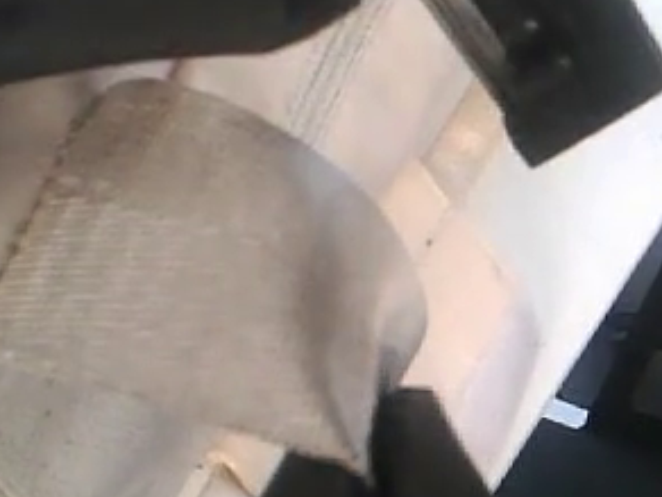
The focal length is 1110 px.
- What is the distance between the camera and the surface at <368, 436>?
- 4.1 in, roughly.
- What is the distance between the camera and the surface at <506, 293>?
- 13.7 in, roughly.
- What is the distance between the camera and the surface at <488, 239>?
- 13.7 in, roughly.
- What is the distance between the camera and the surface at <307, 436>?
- 4.1 in, roughly.
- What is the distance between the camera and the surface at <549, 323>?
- 13.9 in, roughly.
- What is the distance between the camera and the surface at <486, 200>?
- 13.8 in, roughly.
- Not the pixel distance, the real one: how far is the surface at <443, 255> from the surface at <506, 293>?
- My estimate is 1.1 in.
